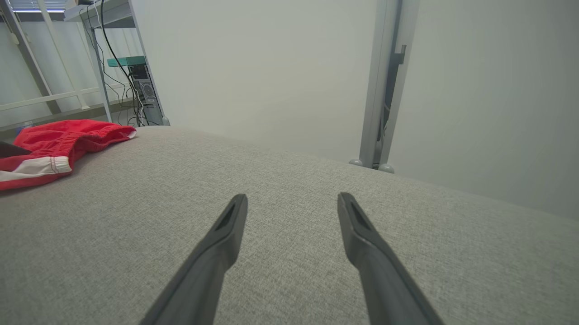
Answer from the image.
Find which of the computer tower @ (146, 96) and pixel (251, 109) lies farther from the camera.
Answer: The computer tower @ (146, 96).
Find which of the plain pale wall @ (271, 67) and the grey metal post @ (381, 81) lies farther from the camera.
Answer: The plain pale wall.
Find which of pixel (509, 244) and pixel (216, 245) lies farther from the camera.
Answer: Pixel (509, 244).
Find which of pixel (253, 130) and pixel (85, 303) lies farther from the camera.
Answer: Pixel (253, 130).
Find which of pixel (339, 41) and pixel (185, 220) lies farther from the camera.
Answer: Pixel (339, 41).
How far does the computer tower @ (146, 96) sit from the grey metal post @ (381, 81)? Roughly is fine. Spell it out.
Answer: One hundred sixty centimetres.
